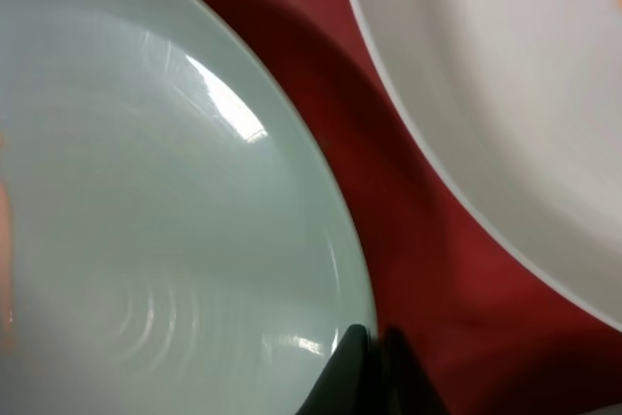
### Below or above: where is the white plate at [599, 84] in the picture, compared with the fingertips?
The white plate at [599, 84] appears above the fingertips in the picture.

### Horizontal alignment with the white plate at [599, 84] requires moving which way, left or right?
To bring the tool in line with the white plate at [599, 84], nudge it right.

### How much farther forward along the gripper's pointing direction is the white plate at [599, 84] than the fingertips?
Along where the gripper points, the separation between its tips and the white plate at [599, 84] is 1.5 cm.

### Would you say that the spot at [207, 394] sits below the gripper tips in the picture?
Yes.

